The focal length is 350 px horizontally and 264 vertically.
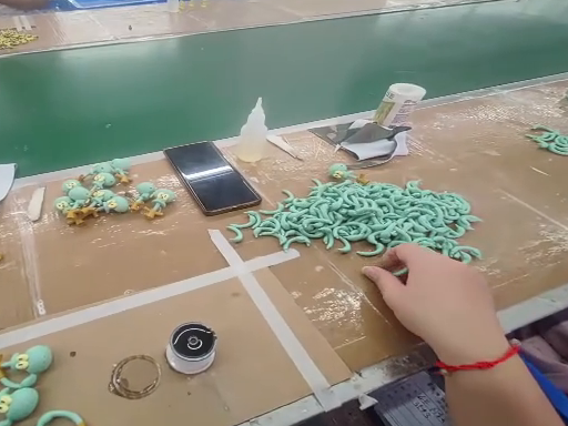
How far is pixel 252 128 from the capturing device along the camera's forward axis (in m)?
0.462

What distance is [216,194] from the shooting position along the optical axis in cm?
43.4

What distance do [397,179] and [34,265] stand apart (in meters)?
0.476

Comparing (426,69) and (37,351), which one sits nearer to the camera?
(37,351)

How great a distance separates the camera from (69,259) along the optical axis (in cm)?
33.0

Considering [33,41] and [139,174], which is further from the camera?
[33,41]

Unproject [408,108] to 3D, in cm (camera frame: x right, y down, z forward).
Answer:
(17.5, -20.6, 58.1)

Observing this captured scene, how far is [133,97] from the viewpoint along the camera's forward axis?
126.9cm

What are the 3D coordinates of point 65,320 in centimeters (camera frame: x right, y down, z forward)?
(-19.6, 12.9, 28.1)

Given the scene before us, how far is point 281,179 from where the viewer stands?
1.592ft

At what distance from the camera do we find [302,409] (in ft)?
0.940

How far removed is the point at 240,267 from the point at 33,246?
229 millimetres

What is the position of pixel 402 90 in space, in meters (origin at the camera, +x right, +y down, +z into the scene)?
(0.167, -0.242, 0.579)

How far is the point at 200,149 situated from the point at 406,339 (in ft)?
1.249

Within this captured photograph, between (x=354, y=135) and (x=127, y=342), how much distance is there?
1.567 feet

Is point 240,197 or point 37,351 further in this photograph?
point 240,197

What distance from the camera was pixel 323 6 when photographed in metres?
1.226

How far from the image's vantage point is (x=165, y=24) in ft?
3.199

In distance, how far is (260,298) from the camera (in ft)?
1.115

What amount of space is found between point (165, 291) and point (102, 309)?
6.2 centimetres

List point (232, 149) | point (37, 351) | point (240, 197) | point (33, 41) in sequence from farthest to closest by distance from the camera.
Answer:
point (33, 41), point (232, 149), point (240, 197), point (37, 351)

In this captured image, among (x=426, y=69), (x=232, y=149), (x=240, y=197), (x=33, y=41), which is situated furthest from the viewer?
(x=426, y=69)

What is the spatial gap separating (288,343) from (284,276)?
0.083 metres
